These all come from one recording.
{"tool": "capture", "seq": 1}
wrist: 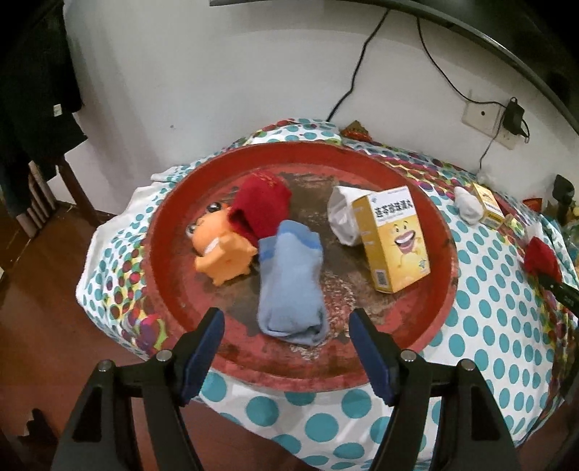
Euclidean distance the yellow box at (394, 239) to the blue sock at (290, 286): 97mm
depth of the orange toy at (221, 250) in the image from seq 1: 168mm
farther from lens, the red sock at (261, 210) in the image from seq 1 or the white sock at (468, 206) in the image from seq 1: the white sock
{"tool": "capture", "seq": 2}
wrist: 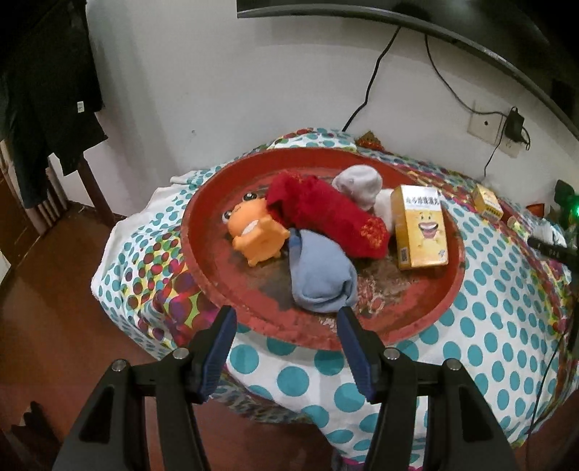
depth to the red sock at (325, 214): 196mm
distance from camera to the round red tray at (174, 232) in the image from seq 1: 231mm
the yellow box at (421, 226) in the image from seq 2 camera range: 195mm
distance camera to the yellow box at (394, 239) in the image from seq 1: 171mm
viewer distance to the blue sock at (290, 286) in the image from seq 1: 157mm
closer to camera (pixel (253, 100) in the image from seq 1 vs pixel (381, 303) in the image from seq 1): pixel (381, 303) in the image from seq 1
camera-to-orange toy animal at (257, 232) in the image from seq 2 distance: 192mm
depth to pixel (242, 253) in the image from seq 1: 179mm
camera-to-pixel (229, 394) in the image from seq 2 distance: 302mm
